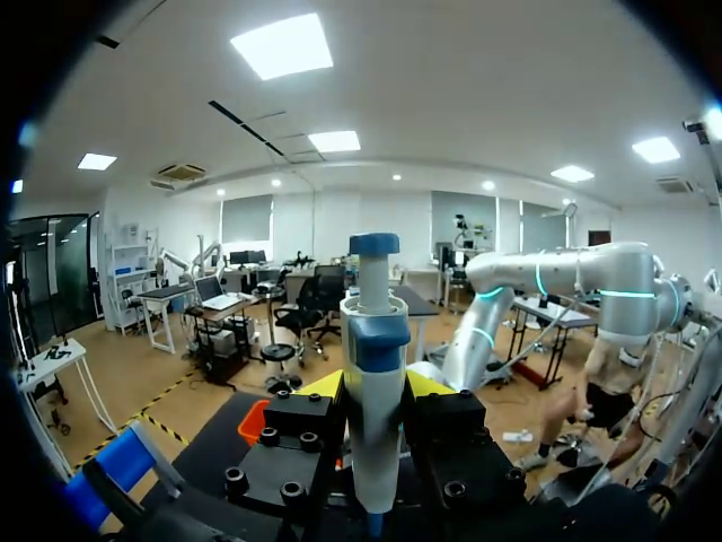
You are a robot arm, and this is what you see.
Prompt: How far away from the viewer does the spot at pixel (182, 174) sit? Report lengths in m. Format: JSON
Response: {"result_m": 2.71}

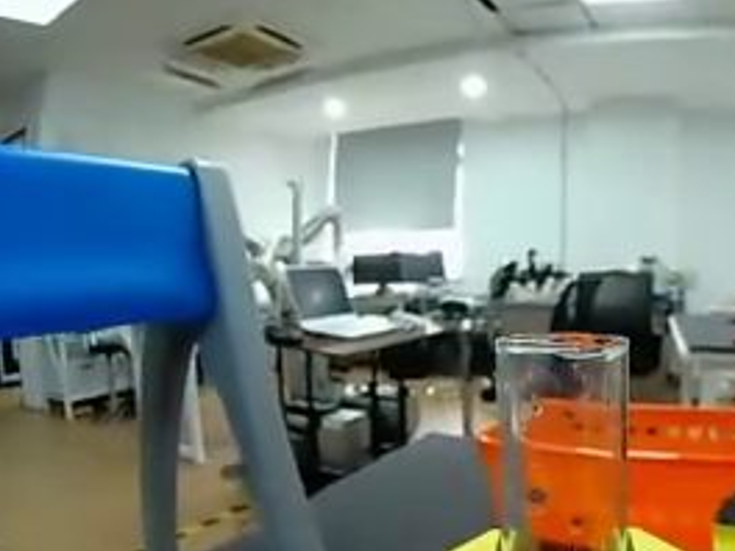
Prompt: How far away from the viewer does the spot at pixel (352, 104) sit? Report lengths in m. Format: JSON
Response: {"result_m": 5.35}

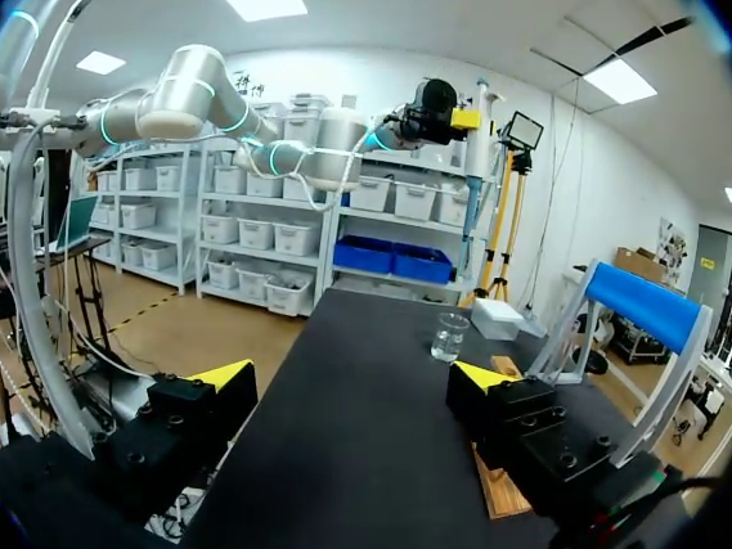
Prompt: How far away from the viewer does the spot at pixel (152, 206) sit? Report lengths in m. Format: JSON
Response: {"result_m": 2.31}

